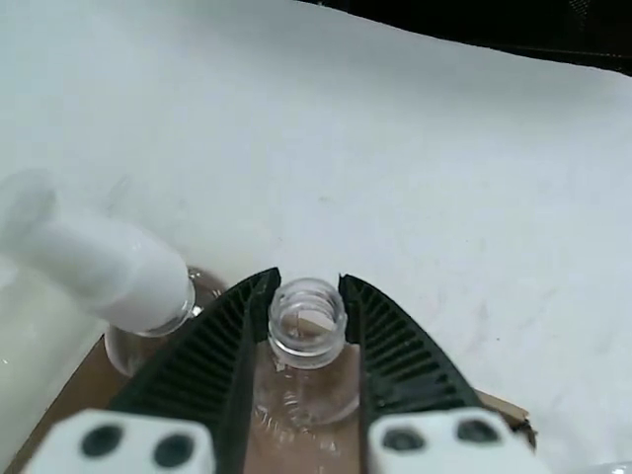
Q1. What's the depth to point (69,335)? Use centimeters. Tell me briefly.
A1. The estimated depth of point (69,335) from the camera is 22.8 cm.

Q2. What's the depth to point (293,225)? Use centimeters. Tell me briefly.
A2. The estimated depth of point (293,225) from the camera is 27.2 cm.

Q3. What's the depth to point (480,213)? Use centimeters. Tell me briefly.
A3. The estimated depth of point (480,213) from the camera is 28.0 cm.

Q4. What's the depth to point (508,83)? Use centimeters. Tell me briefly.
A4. The estimated depth of point (508,83) from the camera is 35.5 cm.

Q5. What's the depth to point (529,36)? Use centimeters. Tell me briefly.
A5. The estimated depth of point (529,36) from the camera is 39.7 cm.

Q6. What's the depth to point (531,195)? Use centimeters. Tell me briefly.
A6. The estimated depth of point (531,195) from the camera is 28.9 cm.

